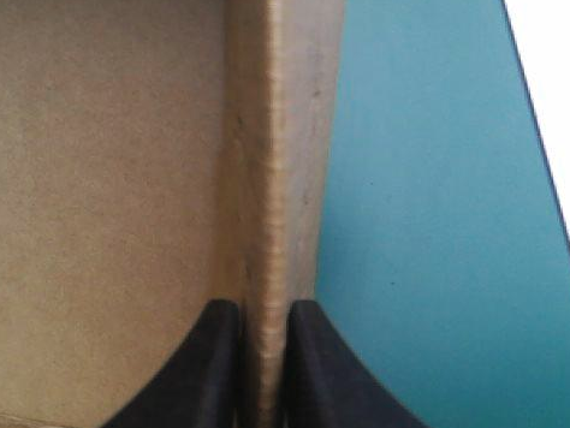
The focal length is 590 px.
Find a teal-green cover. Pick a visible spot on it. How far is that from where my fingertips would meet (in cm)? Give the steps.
Where the fingertips would meet: pixel (262, 343), depth ≈ 12.2 cm
Teal-green cover: pixel (447, 284), depth ≈ 26.2 cm
Forward = object depth − fingertip depth = 26.2 − 12.2 = 14.0 cm
Right of the fingertips ≈ 8.3 cm
Down from the fingertips ≈ 1.1 cm
Distance = √(forward² + right² + down²) = √(14.0² + 8.3² + 1.1²) = 16.3 cm
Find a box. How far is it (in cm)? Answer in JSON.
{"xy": [104, 100], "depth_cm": 18.4}
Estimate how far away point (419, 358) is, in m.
0.26
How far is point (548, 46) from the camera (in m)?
0.26
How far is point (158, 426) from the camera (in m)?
0.07
